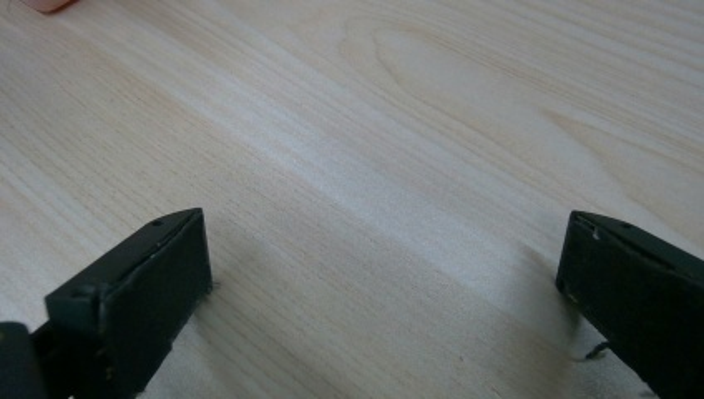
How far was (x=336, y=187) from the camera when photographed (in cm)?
12.2

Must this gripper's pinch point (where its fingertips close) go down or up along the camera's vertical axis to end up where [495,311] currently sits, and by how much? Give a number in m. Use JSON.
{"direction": "down", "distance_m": 0.025}

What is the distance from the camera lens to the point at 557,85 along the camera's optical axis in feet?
0.442

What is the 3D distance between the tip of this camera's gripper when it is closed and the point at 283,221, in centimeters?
3.1

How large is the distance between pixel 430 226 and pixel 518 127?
0.051 m

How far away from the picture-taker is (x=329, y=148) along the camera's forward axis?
0.419 feet

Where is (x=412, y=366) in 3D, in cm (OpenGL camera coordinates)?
(1.6, -4.4, -9.4)

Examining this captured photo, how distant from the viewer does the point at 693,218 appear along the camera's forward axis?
0.361ft

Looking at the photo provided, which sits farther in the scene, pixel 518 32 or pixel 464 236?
pixel 518 32

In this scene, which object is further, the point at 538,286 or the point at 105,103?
the point at 105,103

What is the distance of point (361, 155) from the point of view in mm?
126

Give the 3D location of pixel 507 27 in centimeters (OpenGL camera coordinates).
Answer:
(6.5, 7.1, -14.9)

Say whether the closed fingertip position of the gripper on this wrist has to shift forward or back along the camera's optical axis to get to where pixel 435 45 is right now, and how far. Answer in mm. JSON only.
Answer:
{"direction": "forward", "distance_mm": 35}

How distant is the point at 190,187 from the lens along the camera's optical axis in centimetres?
12.2

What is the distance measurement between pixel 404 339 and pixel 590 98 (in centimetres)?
11.0

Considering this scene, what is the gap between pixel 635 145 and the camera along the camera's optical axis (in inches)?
4.82

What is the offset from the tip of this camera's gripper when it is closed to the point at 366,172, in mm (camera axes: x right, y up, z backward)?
(-4, 16, -11)

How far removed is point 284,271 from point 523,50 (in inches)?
4.92

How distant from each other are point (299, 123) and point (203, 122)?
0.036 m

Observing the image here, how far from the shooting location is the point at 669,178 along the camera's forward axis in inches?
4.59

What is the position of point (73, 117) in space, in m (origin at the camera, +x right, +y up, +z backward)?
(-0.105, 0.031, -0.135)

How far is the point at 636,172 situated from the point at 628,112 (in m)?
0.024

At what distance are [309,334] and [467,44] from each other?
0.126 meters

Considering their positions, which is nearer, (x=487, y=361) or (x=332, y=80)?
(x=487, y=361)

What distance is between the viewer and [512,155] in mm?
124
